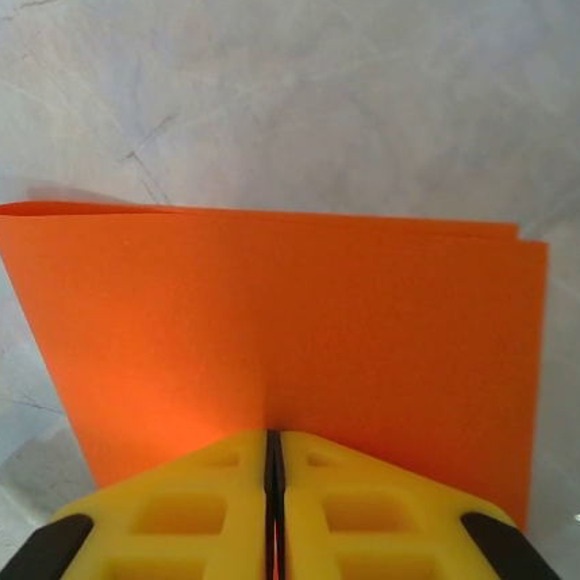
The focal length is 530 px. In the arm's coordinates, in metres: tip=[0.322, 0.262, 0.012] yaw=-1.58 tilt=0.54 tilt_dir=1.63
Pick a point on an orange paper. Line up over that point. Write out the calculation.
Orange paper: pixel (189, 326)
Going straight down, the gripper lands at: (279, 452)
Error right in the image ≈ -0.015 m
Error up in the image ≈ 0.023 m
Image right, in the arm's axes = (cos(yaw), sin(yaw)) = (cos(-1.58), sin(-1.58)) = (-0.009, -1.000)
Image up, in the arm's axes = (-sin(yaw), cos(yaw)) = (1.000, -0.009)
Move = error right * image right + error up * image up = -0.015 * (-0.009, -1.000) + 0.023 * (1.000, -0.009) = (0.023, 0.015) m
Goal = tip + move = (0.322, 0.262) + (0.023, 0.015) = (0.345, 0.277) m
Length of the move = sqrt(0.023^2 + 0.015^2) = 0.027 m
Lined up already (within 0.02 m)? 0.027 >= 0.02, so no
